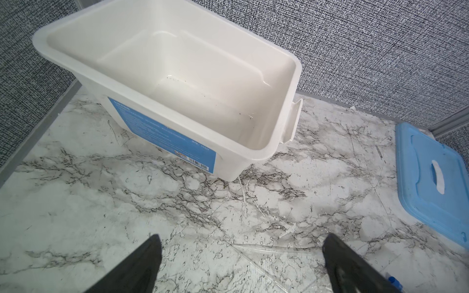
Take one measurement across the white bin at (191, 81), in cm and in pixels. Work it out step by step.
Actual size ≈ 34.8 cm
Opposite edges: (65, 17), (293, 135)
Size in the image = √((293 - 65)² + (135 - 17)²) = 257 px
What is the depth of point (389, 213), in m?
0.415
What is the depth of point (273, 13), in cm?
41.8
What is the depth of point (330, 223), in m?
0.366
